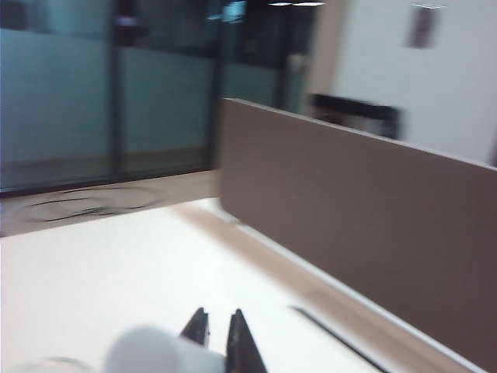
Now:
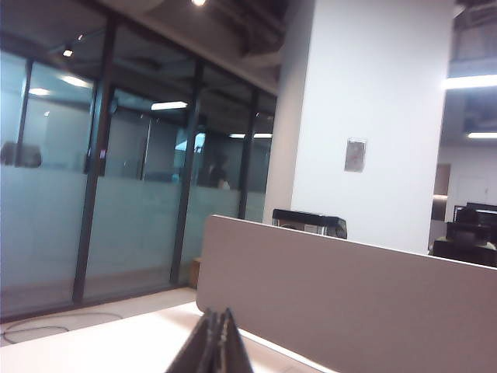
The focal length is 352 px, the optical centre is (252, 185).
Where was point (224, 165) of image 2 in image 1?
[262, 38]
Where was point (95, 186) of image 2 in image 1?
[118, 57]
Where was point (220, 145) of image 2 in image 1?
[259, 15]
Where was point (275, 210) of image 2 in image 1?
[315, 96]
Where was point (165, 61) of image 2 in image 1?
out of view
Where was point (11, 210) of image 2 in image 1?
[33, 82]
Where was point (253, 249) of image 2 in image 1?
[277, 146]
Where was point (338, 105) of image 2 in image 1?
out of view
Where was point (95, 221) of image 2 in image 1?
[123, 98]
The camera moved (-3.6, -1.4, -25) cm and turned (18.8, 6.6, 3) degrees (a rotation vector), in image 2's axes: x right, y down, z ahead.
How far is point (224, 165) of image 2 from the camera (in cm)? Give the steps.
Match in image 1: (262, 38)
Lens distortion: small
Without the rotation = (262, 38) rotated by (-18.8, -6.6, -3) degrees = (218, 162)
Shift in x = 218 - 224 = -6 px, too small to triangulate
Estimated depth ~ 416.7 cm
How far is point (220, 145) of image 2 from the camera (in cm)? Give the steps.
Match in image 1: (259, 15)
Lens distortion: small
Without the rotation = (259, 15) rotated by (-18.8, -6.6, -3) degrees = (214, 142)
Shift in x = 214 - 220 = -6 px, too small to triangulate
Estimated depth ~ 413.0 cm
